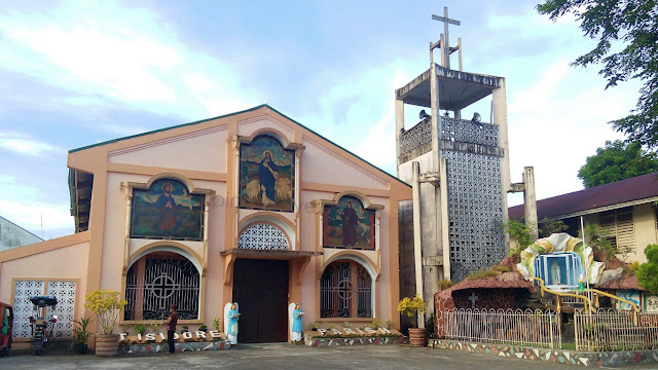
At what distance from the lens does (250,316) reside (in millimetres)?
19828

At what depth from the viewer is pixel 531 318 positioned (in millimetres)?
15500

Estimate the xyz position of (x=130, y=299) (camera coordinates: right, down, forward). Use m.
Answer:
(-5.83, 3.36, 17.50)

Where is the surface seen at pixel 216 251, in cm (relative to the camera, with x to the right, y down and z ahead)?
(-352, 207, 1866)

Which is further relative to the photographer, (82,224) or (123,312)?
(82,224)

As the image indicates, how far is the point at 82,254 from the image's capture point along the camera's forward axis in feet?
57.2

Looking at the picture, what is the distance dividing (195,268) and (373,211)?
660cm

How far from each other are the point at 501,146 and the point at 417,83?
161 inches

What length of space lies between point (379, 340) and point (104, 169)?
10277 mm

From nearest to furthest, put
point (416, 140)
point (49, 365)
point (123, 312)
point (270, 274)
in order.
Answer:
1. point (49, 365)
2. point (123, 312)
3. point (270, 274)
4. point (416, 140)

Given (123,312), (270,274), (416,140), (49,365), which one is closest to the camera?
(49,365)

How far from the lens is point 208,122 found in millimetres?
19328

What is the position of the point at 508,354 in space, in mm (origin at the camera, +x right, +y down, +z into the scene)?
(4778, 4504, 15906)

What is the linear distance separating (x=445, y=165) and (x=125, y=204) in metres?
11.0

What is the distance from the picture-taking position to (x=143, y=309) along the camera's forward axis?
17.5m

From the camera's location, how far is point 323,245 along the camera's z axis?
2016cm

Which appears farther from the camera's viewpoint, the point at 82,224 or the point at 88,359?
the point at 82,224

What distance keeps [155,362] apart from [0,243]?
24.6 metres

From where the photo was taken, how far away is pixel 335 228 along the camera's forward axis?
810 inches

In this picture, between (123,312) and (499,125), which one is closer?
(123,312)

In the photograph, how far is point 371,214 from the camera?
21.3 meters

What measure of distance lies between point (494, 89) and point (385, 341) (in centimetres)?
1100

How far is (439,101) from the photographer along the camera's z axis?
2441cm
